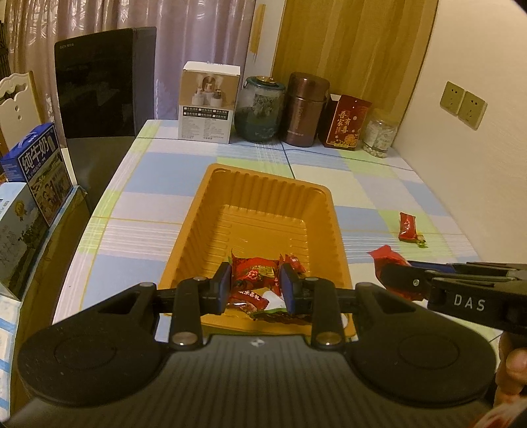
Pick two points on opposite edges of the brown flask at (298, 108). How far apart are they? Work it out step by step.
Real span ≈ 9.8 cm
Edges: (284, 104), (320, 114)
Span in pixels = √((320 − 284)² + (114 − 104)²) = 37 px
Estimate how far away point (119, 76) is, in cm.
59.6
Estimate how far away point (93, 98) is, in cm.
62.3
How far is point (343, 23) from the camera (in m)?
0.51
